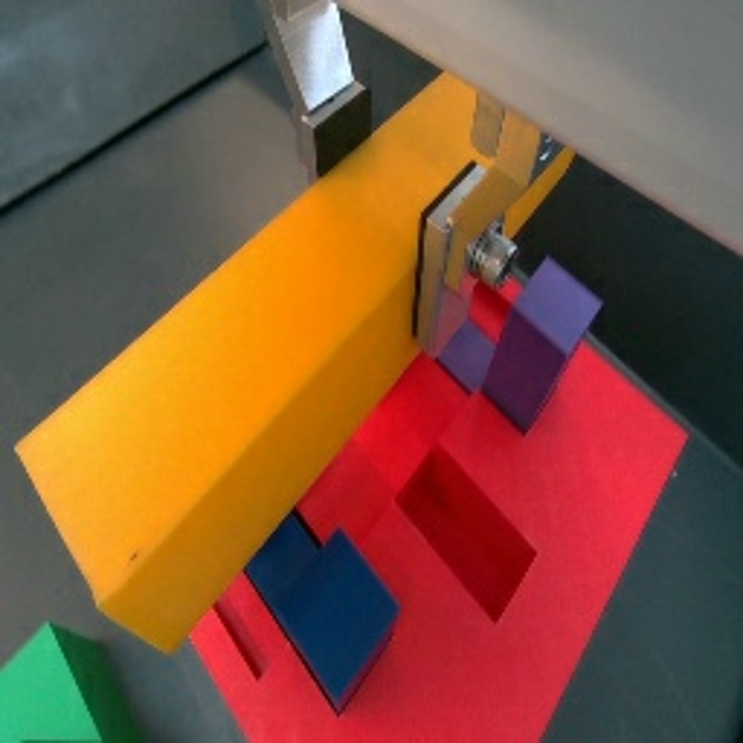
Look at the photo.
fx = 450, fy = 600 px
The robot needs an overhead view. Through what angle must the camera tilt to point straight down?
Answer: ~32°
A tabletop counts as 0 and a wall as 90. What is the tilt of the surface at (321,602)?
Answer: ~2°
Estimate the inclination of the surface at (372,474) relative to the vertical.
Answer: ~89°
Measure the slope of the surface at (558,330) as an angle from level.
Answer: ~3°
